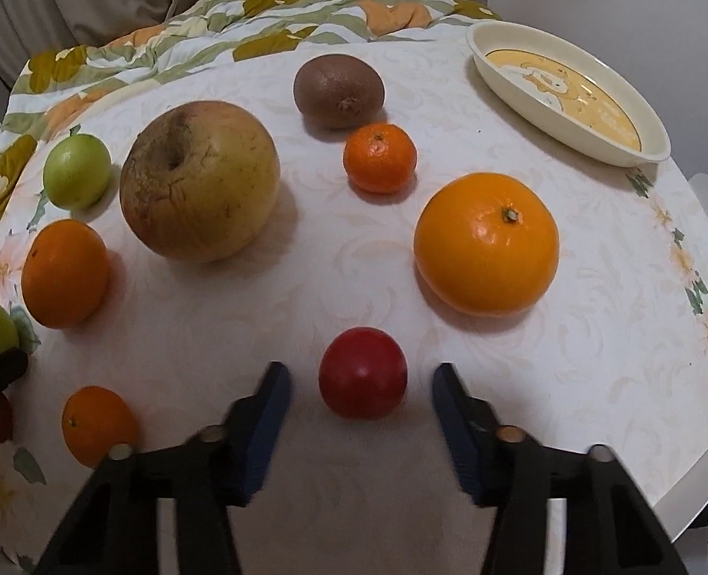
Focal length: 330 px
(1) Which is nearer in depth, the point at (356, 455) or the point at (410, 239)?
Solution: the point at (356, 455)
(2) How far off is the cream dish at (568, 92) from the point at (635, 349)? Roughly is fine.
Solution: about 236 millimeters
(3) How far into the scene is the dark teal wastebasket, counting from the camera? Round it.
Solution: not in the image
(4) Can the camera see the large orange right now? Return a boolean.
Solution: true
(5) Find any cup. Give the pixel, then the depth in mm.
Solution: not found
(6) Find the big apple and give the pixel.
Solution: (200, 182)
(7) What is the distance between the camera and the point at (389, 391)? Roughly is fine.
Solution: about 102 millimeters
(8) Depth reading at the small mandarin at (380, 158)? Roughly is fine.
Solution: about 139 millimeters
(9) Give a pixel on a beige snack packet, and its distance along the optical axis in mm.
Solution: not found
